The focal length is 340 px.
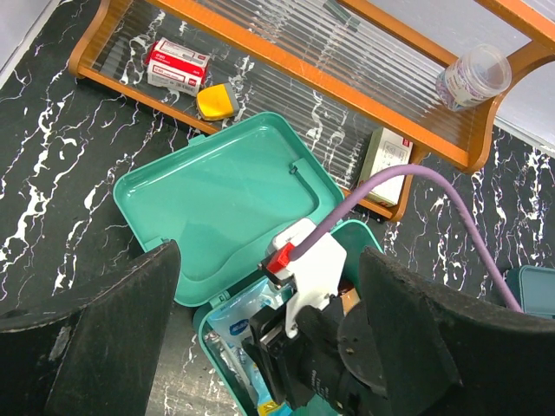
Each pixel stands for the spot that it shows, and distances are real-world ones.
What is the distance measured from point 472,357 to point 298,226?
0.620 ft

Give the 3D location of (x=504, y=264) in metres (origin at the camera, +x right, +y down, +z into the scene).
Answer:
(0.412, 0.096, 0.594)

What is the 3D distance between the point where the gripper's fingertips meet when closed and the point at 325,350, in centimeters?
13.6

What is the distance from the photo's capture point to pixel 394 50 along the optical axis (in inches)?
16.07

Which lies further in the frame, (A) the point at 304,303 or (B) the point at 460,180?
(B) the point at 460,180

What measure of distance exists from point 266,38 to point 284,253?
0.244 meters

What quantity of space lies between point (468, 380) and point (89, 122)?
1.571 ft

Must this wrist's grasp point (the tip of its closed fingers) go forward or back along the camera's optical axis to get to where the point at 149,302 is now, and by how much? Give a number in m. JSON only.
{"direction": "back", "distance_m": 0.034}

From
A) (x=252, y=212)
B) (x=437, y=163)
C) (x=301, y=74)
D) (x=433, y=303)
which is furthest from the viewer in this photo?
(x=437, y=163)

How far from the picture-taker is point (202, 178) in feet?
1.272

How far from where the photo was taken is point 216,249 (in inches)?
14.10

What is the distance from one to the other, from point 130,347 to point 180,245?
0.853 ft

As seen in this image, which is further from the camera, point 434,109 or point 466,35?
point 466,35

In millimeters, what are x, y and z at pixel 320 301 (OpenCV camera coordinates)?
(38, 71, 266)

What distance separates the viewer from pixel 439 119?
40.7 cm

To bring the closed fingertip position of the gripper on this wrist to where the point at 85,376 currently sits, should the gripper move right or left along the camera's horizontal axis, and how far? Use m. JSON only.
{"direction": "left", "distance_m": 0.041}

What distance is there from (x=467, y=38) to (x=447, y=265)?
37.3 cm

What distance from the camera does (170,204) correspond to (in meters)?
0.370

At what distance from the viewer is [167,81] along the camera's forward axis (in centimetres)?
45.4

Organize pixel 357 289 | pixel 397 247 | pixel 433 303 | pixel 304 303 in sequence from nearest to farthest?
pixel 433 303 < pixel 304 303 < pixel 357 289 < pixel 397 247

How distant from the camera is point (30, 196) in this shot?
0.395 meters

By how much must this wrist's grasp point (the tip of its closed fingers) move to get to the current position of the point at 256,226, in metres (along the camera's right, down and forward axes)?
(-0.015, -0.001, 0.227)

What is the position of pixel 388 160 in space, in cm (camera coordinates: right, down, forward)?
(17.6, -7.4, 50.8)

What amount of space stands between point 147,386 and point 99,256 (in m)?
0.333

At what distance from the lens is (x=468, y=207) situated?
23.47 inches

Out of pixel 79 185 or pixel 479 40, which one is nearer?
pixel 79 185

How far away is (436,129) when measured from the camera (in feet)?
1.318
